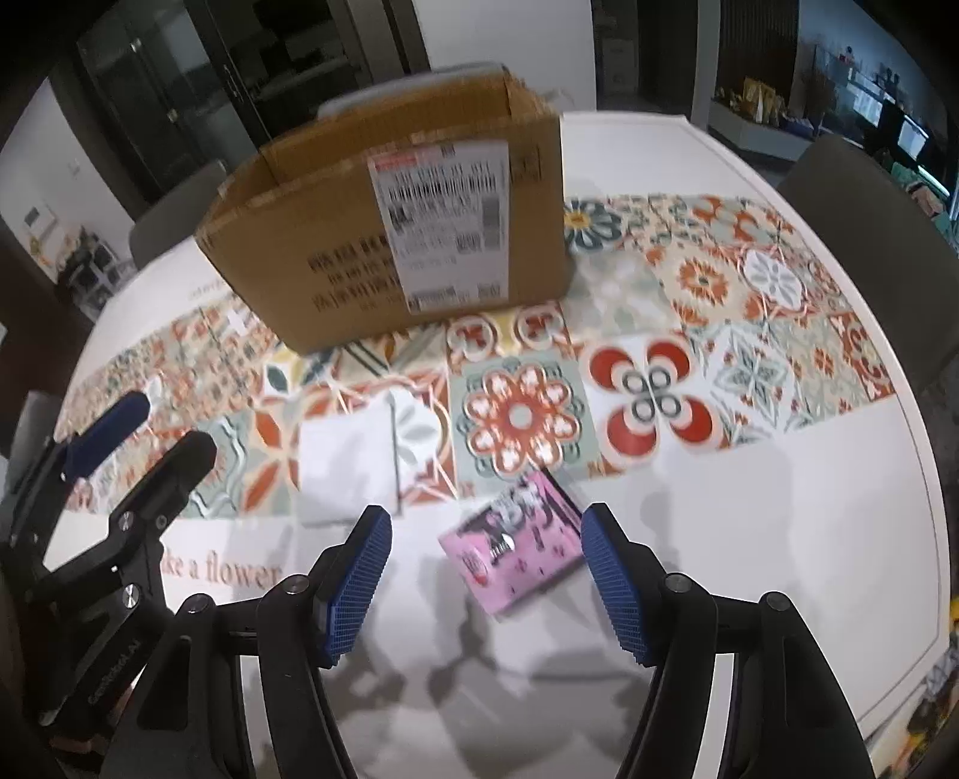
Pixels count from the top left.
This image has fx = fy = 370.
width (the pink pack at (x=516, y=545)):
6.9 cm
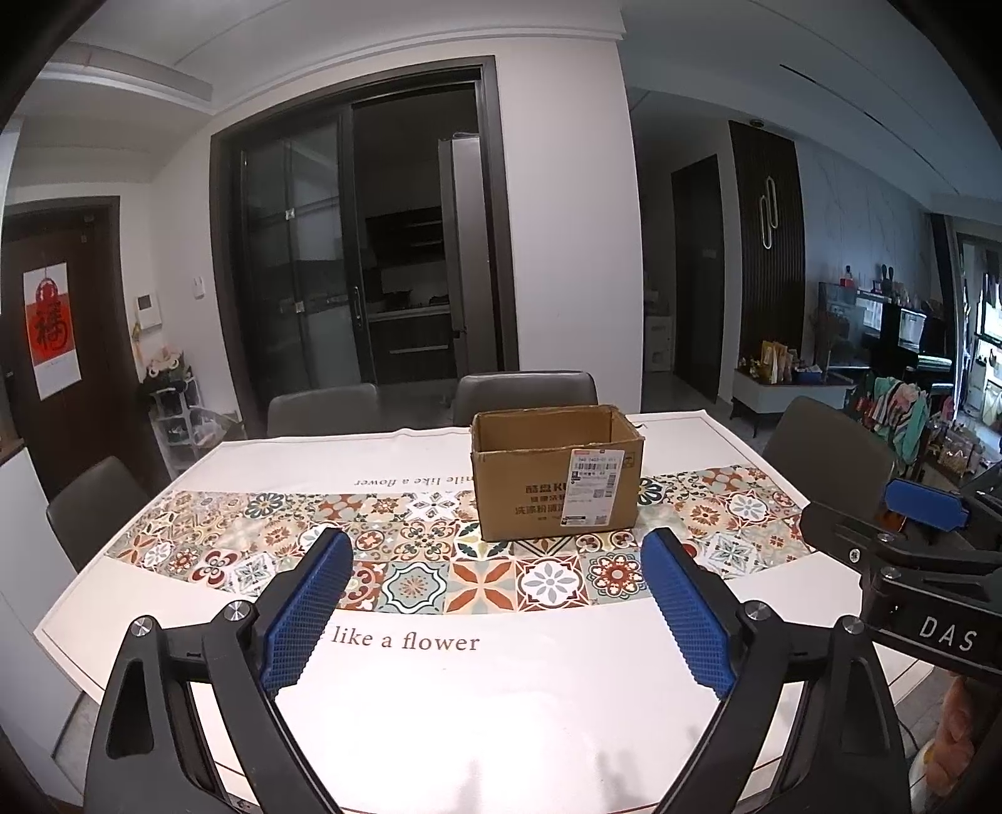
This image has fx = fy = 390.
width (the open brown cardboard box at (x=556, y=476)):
22.9 cm
